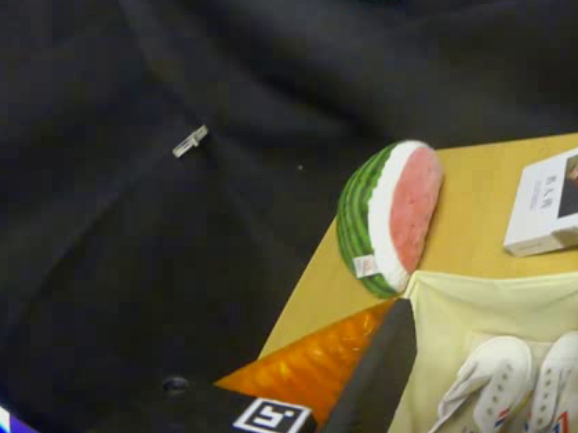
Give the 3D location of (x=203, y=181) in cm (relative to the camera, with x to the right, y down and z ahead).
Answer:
(-23.9, -9.5, 123.2)

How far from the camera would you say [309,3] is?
0.834 meters

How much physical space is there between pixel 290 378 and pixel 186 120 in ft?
3.833

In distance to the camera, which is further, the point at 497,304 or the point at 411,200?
the point at 411,200

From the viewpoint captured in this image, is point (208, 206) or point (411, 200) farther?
point (208, 206)

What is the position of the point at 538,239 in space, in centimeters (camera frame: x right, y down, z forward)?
(31.5, 4.1, 51.9)

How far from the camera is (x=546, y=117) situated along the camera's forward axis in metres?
0.764

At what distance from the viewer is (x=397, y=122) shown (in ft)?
3.105

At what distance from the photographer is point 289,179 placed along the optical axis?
1.229 meters

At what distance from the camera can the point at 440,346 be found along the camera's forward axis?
17.64 inches

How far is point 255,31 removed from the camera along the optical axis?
36.33 inches

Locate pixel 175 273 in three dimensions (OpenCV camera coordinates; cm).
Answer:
(-30.9, 17.2, 115.1)

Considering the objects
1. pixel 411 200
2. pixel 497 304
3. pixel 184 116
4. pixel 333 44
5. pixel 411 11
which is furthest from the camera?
pixel 184 116

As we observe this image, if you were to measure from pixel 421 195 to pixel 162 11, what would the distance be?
2.729 feet

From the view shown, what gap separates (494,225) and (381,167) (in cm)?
20.9

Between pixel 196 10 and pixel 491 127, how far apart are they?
76.2cm

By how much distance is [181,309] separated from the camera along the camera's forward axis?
1133 mm

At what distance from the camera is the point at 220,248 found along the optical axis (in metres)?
1.226

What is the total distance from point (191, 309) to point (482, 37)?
993 mm

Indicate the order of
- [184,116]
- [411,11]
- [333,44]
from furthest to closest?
[184,116], [333,44], [411,11]

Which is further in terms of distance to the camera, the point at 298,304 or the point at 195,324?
the point at 195,324

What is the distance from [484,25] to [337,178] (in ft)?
1.967

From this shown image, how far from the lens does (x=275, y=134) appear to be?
1.139 metres
